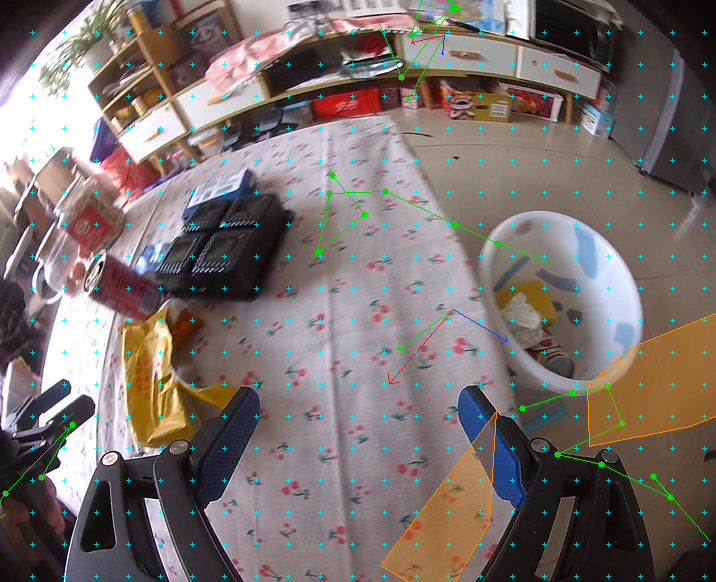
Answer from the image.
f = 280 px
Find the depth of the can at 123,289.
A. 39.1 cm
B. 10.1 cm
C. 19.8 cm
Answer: C
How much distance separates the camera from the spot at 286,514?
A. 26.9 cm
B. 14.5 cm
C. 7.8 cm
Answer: B
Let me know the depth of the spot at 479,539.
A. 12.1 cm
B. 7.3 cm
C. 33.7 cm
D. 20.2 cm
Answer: A
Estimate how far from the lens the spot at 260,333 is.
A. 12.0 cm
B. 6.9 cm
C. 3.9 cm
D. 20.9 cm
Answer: D
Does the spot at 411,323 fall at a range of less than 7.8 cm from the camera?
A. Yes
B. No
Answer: B
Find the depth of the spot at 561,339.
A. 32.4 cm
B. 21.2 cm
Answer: A
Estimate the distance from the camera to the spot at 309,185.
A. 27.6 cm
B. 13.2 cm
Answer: A
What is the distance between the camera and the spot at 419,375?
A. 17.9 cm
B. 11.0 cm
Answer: A
